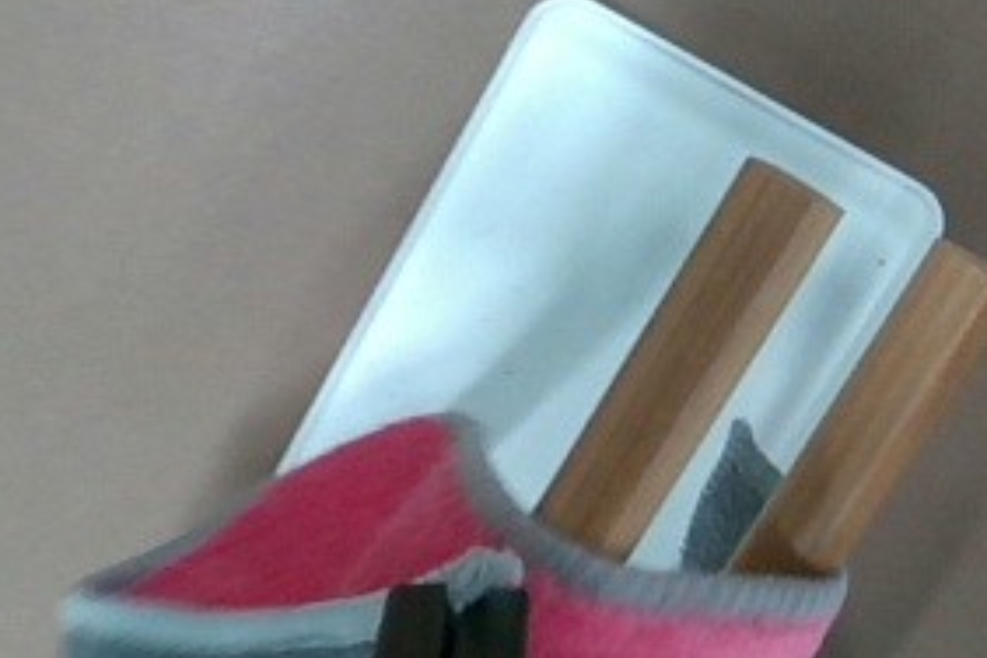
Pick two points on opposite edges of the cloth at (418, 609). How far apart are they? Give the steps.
Real span: about 10.8 cm
Endpoints: (65, 617), (842, 600)
Span in the image = sqrt((842 - 65)^2 + (617 - 600)^2) = 777 px
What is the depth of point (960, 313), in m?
0.207
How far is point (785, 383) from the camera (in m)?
0.314
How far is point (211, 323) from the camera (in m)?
0.315
